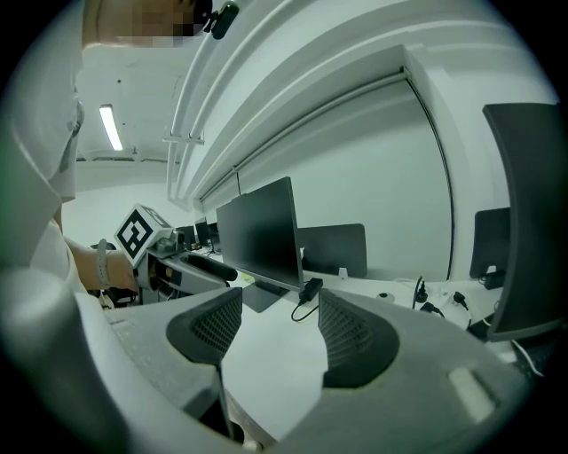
The estimated depth of point x=217, y=254 from the camera is 57.9 inches.
Measured from the camera, point x=275, y=119 is 32.2 inches away.
Point x=224, y=187 appears at a camera distance of 70.9 inches.
